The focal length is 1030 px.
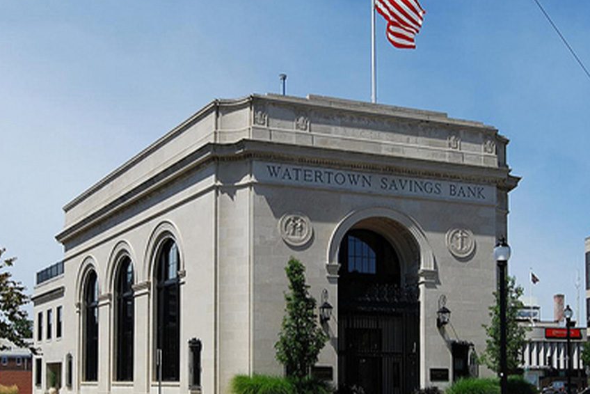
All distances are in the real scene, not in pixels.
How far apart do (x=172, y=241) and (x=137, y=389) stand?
736 cm

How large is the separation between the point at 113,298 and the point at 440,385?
1829 cm

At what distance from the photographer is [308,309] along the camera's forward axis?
1470 inches

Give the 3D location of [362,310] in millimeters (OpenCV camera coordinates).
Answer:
(2656, 4424, 40356)

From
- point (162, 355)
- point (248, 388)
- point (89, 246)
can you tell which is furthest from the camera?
point (89, 246)

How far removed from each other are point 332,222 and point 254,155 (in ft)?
13.6

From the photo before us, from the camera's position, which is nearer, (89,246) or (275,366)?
(275,366)

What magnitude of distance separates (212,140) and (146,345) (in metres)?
10.9

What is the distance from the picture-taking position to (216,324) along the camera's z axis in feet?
126

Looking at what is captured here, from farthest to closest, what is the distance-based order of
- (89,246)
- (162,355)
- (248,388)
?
(89,246), (162,355), (248,388)

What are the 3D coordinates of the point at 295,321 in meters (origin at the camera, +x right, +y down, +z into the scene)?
(0.01, 4.47, 37.19)

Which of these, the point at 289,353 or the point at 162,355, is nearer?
the point at 289,353

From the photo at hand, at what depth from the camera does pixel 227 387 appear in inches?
1490

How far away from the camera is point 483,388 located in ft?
128

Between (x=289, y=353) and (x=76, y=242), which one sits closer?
(x=289, y=353)

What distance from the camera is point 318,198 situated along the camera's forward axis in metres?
39.5

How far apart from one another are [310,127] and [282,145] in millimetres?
1784

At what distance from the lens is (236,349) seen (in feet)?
125

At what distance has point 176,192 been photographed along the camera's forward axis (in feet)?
141

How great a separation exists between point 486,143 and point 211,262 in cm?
1301

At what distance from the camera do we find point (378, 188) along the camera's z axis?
134 feet

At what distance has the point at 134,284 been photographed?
47336 millimetres

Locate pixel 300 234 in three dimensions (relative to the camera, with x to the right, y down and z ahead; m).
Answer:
(0.20, 1.44, 39.04)
